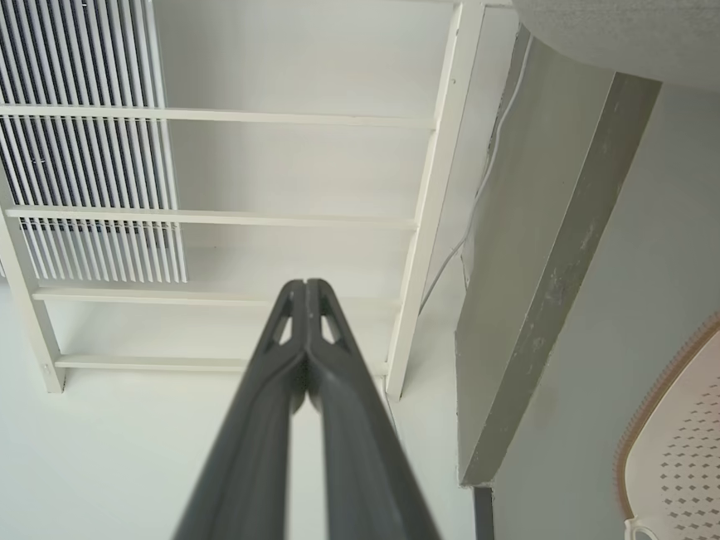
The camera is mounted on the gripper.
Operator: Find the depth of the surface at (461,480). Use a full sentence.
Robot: The image puts the surface at (461,480) at a depth of 102.4cm.
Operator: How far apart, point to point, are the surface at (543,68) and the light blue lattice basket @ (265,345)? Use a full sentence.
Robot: I don't see a light blue lattice basket.
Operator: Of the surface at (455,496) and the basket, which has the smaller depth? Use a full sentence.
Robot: The nearer to the camera, of the surface at (455,496) and the basket, is the basket.
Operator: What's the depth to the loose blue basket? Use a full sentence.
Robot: No loose blue basket in view, so I can't say.
